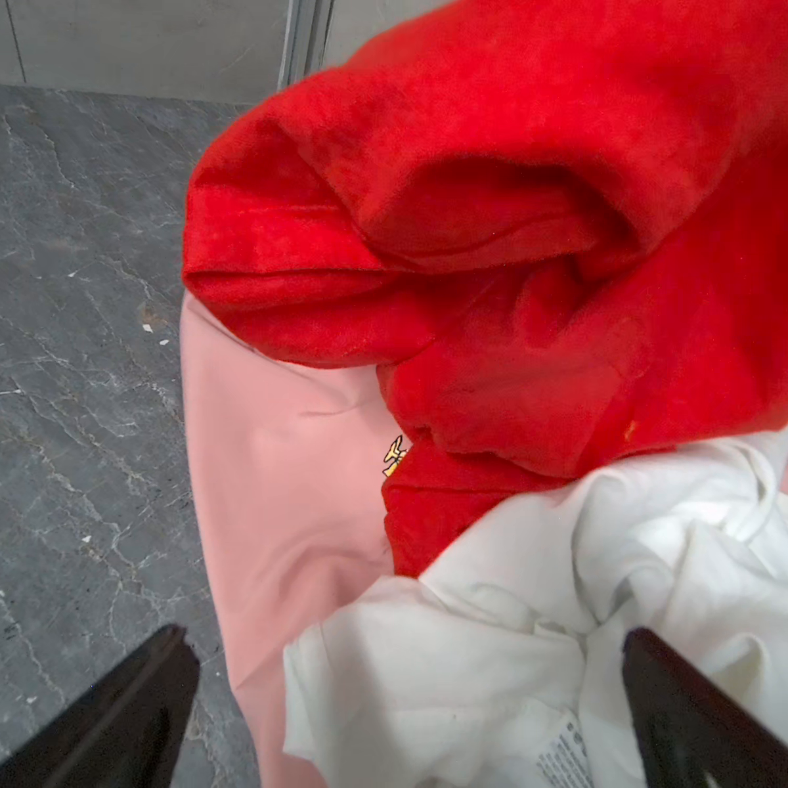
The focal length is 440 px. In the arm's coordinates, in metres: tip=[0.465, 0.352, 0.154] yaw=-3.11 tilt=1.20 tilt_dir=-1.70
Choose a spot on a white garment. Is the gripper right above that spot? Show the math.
White garment: pixel (442, 679)
Going straight down, the gripper lands at: (311, 703)
Offset right in the image ≈ 0.040 m
Offset up in the image ≈ 0.006 m
Image right, in the arm's axes = (cos(yaw), sin(yaw)) = (cos(-3.11), sin(-3.11)) = (-1.000, -0.032)
Image up, in the arm's axes = (-sin(yaw), cos(yaw)) = (0.032, -1.000)
Move = offset right · image right + offset up · image up = 0.040 · (-1.000, -0.032) + 0.006 · (0.032, -1.000) = (-0.040, -0.007) m
Goal = tip + move = (0.465, 0.352) + (-0.040, -0.007) = (0.425, 0.345) m
Length of the move = √((-0.040)² + (-0.007)²) = 0.041 m
Lined up (within 0.02 m)? 0.041 ≥ 0.02, so no
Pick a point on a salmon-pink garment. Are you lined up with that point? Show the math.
Salmon-pink garment: pixel (293, 433)
Going straight down, the gripper lands at: (311, 703)
Offset right in the image ≈ -0.019 m
Offset up in the image ≈ 0.127 m
Image right, in the arm's axes = (cos(yaw), sin(yaw)) = (cos(-3.11), sin(-3.11)) = (-1.000, -0.032)
Image up, in the arm's axes = (-sin(yaw), cos(yaw)) = (0.032, -1.000)
Move = offset right · image right + offset up · image up = -0.019 · (-1.000, -0.032) + 0.127 · (0.032, -1.000) = (0.023, -0.126) m
Goal = tip + move = (0.465, 0.352) + (0.023, -0.126) = (0.488, 0.226) m
Length of the move = √(0.023² + (-0.126)²) = 0.128 m
Lined up (within 0.02 m)? 0.128 ≥ 0.02, so no
